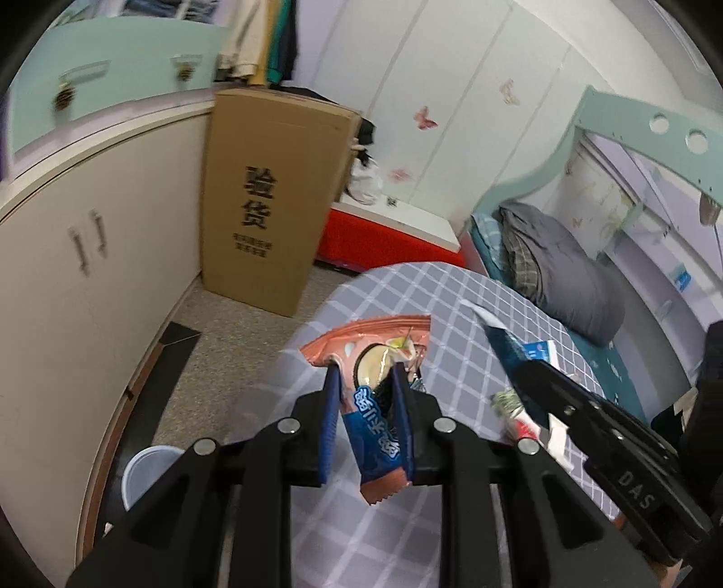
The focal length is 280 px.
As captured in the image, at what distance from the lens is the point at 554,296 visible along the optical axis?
99.9 centimetres

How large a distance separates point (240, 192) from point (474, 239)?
1.20m

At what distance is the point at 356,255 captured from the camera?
1.37 metres

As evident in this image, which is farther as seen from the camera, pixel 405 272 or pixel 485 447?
pixel 405 272

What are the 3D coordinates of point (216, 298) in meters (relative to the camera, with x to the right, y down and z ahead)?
(-0.636, -0.018, 1.084)

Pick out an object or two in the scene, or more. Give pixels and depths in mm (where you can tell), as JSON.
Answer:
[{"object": "round table", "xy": [452, 289], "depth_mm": 401}, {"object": "tall cardboard box", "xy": [267, 199], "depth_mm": 810}, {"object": "white round container", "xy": [144, 466]}, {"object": "grey quilt", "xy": [564, 271], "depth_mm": 999}]

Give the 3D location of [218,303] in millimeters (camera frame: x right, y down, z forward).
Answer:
(-620, 3, 1073)

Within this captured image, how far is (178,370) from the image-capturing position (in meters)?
0.81

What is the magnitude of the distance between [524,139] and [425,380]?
1.56 metres

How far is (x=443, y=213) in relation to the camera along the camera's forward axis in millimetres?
1534

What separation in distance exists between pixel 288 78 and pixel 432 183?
94.0 cm

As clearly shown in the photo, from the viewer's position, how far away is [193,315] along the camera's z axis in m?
0.98

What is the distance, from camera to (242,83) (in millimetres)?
727

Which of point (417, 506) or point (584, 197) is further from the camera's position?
point (584, 197)

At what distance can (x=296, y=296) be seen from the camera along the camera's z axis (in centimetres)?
109.1

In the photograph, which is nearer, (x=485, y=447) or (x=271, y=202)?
(x=485, y=447)

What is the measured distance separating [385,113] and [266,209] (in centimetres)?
85.2

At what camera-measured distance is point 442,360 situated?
0.960 ft
